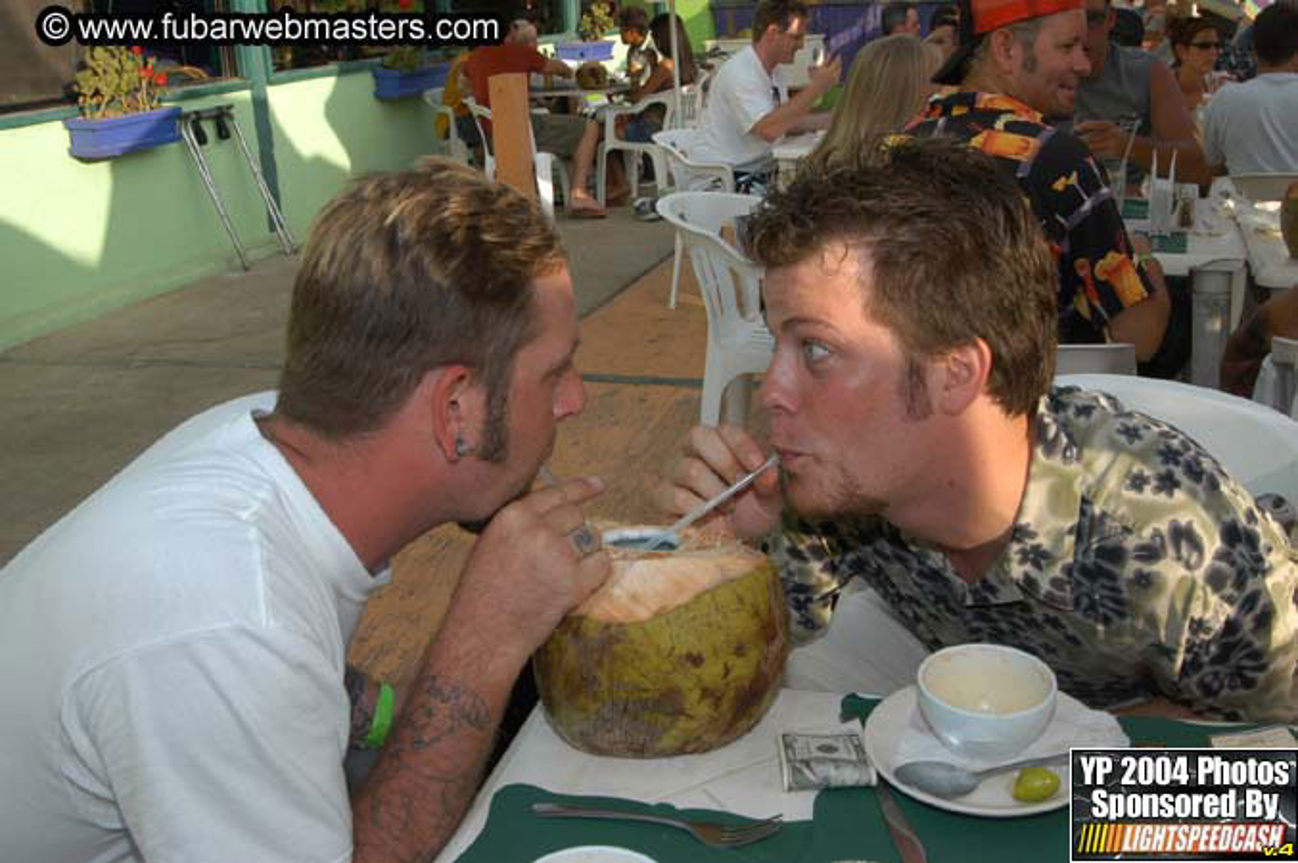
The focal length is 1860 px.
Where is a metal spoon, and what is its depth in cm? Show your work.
Pixel: (961, 775)
Edges: (898, 781), (1066, 760)
Apparent size = √((1066 - 898)² + (781 - 760)²) = 169 px
Real size ≈ 11.6 cm
Distance = focal length × real size / apparent size = 1860 × 11.6 / 169 = 127.7 cm
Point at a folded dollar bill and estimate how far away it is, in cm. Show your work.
Pixel: (823, 760)
Edges: (781, 756), (873, 766)
Apparent size = √((873 - 781)² + (766 - 756)²) = 93 px
Real size ≈ 6.5 cm
Distance = focal length × real size / apparent size = 1860 × 6.5 / 93 = 130.0 cm
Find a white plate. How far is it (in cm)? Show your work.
Pixel: (969, 804)
Edges: (865, 725), (1057, 808)
Apparent size = √((1057 - 865)² + (808 - 725)²) = 209 px
Real size ≈ 14.7 cm
Distance = focal length × real size / apparent size = 1860 × 14.7 / 209 = 130.8 cm
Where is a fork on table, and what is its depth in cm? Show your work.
Pixel: (691, 825)
Edges: (532, 808), (779, 831)
Apparent size = √((779 - 532)² + (831 - 808)²) = 248 px
Real size ≈ 16.5 cm
Distance = focal length × real size / apparent size = 1860 × 16.5 / 248 = 123.8 cm
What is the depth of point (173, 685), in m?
1.187
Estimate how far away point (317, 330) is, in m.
1.388
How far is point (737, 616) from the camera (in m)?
1.294
